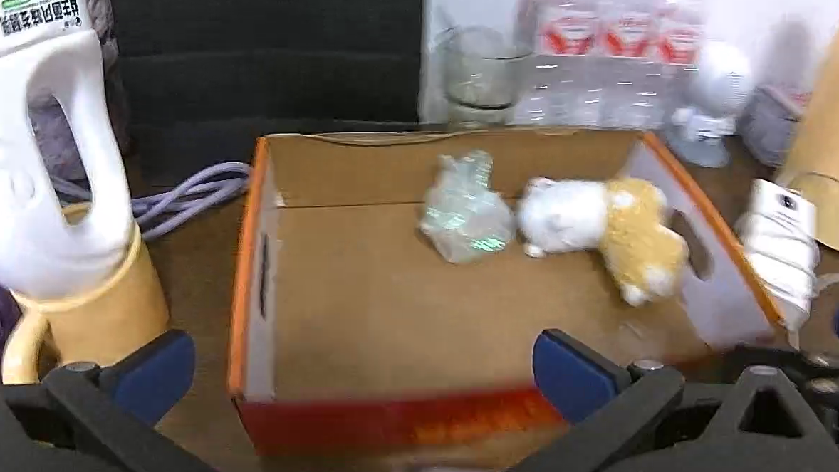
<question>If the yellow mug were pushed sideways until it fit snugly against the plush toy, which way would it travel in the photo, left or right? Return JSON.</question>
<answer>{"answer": "right"}</answer>
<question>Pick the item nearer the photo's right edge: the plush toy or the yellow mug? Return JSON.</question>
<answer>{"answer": "the plush toy"}</answer>
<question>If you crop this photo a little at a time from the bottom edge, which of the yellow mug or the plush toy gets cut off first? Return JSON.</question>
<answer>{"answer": "the yellow mug"}</answer>
